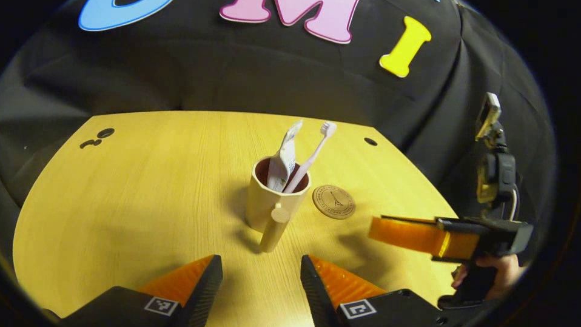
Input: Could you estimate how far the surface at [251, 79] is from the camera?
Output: Approximately 49.2 cm.
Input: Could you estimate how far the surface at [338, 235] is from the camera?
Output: Approximately 30.4 cm.
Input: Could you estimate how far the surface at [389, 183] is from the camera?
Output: Approximately 47.7 cm.
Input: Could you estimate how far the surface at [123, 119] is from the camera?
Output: Approximately 40.7 cm.
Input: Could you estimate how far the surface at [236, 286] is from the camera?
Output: Approximately 19.3 cm.
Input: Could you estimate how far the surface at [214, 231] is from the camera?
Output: Approximately 25.0 cm.
